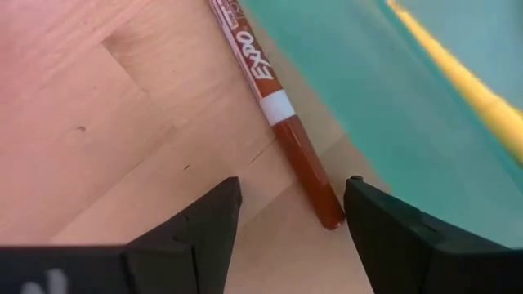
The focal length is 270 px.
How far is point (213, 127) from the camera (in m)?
0.104
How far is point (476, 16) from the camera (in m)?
0.115
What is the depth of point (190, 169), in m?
0.102
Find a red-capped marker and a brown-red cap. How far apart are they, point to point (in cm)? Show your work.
Red-capped marker: at (274, 106), depth ≈ 10.1 cm
Brown-red cap: at (282, 125), depth ≈ 10.1 cm
Offset across the image ≈ 0.8 cm
Depth offset = 10.1 − 10.1 = 0.0 cm
Total distance = √(offset across the image² + depth offset²) = √(0.8² + 0.0²) = 0.8 cm
